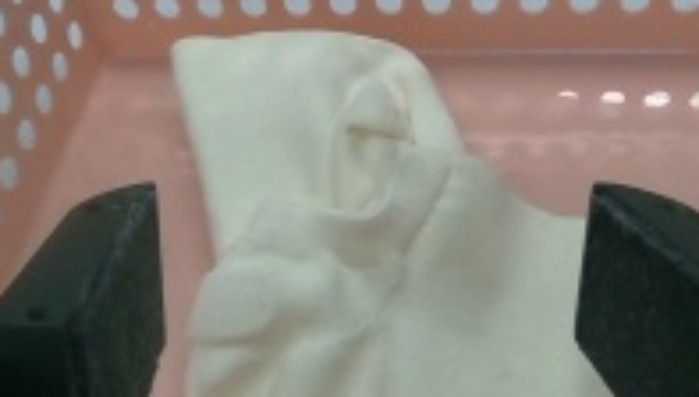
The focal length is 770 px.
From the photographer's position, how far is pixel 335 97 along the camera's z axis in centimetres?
22.3

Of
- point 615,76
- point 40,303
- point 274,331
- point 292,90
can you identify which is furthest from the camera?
point 615,76

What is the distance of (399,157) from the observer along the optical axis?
192 millimetres

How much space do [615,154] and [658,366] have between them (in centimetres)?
15.3

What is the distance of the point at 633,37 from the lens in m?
0.247

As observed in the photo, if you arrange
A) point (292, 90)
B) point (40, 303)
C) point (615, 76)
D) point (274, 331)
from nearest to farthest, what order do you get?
point (40, 303), point (274, 331), point (292, 90), point (615, 76)

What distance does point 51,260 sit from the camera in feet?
0.263

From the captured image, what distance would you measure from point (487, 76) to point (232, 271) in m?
0.115

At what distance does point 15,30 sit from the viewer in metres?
0.222

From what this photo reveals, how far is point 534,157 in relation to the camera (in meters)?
0.231

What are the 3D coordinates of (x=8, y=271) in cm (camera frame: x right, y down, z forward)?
(-9.9, 2.1, 21.8)

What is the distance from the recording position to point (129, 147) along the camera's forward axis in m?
0.249

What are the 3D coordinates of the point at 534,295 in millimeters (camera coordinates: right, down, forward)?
(48, 25, 203)

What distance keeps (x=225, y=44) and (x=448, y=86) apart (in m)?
0.073

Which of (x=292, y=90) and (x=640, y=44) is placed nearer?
(x=292, y=90)

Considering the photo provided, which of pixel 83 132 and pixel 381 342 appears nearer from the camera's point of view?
pixel 381 342

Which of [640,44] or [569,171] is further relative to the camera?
[640,44]

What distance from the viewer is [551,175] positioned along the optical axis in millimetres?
226

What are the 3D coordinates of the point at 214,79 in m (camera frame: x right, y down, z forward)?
(-0.040, -0.035, 0.227)

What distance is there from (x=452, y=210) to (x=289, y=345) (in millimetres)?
52

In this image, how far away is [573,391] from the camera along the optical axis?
185mm

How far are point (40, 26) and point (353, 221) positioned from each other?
0.124m

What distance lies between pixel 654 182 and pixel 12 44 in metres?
0.189
